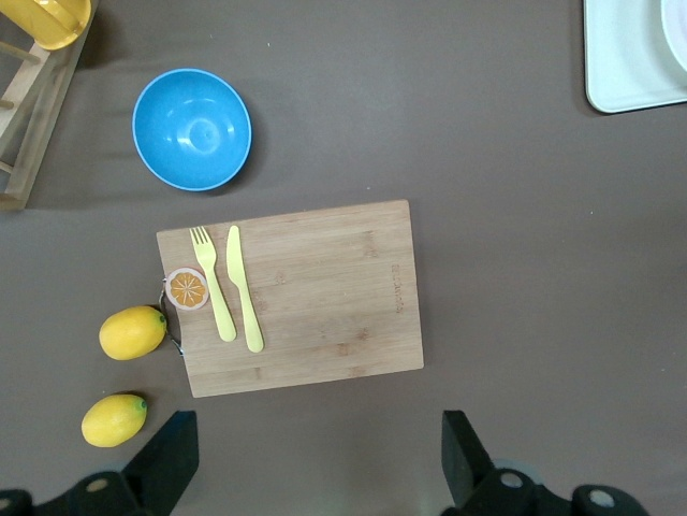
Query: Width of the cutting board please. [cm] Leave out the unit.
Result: 32.3
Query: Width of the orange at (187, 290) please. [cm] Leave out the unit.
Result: 5.5
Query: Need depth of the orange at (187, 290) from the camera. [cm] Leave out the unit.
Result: 54.8
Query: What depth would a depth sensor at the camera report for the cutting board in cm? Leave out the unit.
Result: 55.4
